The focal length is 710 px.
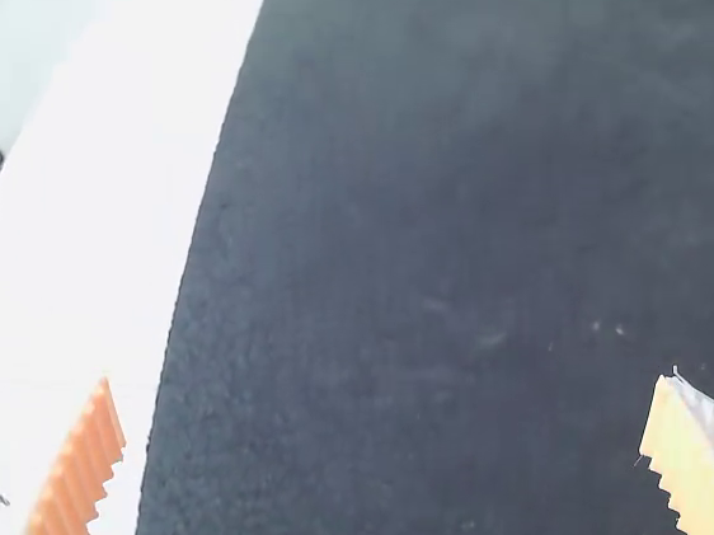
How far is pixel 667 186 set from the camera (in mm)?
505

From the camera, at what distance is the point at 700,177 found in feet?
1.67

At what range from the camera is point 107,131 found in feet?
2.18

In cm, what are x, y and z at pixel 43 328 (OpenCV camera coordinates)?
(-25.6, 4.8, 51.5)

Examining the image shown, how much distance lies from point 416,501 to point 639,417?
146 mm

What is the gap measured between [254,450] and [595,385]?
21.3cm

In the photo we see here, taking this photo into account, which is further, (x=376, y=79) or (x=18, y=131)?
(x=18, y=131)

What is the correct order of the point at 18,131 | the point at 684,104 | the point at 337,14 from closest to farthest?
the point at 684,104 < the point at 337,14 < the point at 18,131

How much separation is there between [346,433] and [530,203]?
22.3 centimetres

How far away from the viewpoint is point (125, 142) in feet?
2.12

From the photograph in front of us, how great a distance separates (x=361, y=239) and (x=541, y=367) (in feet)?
0.54

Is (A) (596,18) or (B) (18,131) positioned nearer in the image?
(A) (596,18)

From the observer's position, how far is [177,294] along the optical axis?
51.2 cm

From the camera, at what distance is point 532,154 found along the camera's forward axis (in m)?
0.54

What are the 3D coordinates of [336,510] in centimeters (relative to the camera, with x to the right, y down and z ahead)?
(-1.3, 13.8, 38.1)

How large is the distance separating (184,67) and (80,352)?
1.163 feet

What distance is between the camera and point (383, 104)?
1.989 ft

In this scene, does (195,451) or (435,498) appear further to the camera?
(195,451)

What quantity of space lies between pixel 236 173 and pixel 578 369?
31.7 centimetres

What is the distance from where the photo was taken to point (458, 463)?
1.283 feet

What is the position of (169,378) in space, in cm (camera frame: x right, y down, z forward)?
(-12.6, 7.4, 45.2)

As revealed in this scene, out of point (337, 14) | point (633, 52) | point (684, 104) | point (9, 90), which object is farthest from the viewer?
point (9, 90)

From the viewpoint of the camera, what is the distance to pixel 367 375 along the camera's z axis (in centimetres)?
43.6
